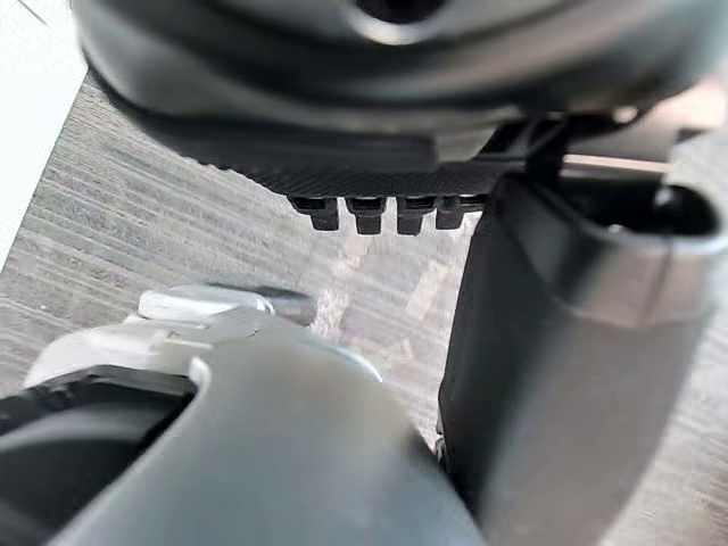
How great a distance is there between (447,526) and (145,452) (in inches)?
2.34

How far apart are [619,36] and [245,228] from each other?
0.592 meters

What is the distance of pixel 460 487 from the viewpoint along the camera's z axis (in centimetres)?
7.4

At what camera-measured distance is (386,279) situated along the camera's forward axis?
0.626 m

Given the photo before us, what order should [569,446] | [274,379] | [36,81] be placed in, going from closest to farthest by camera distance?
[569,446]
[274,379]
[36,81]

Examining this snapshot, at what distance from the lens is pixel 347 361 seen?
0.104 meters

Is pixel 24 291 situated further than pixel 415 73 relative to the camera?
Yes

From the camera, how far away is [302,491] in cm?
6.1

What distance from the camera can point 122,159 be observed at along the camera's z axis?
0.525 m

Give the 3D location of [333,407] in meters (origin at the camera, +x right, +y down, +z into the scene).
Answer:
(-0.011, 0.028, 0.081)

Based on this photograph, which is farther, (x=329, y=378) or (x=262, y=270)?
(x=262, y=270)

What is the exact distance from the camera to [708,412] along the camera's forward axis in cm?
83.7

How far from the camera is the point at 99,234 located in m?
0.535

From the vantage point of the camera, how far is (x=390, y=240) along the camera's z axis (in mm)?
620

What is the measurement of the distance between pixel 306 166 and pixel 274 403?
0.053m

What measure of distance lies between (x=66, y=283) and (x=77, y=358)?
0.586 metres

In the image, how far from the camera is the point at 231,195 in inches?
22.00

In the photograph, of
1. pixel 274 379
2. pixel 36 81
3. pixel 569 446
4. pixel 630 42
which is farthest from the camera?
pixel 36 81

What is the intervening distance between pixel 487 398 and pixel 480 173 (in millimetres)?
42

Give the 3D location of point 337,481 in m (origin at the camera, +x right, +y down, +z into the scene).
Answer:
(-0.008, 0.037, 0.065)

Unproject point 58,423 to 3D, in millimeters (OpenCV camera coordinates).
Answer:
(-60, 25, 64)

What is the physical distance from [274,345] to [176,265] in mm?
546

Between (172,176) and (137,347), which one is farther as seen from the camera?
(172,176)
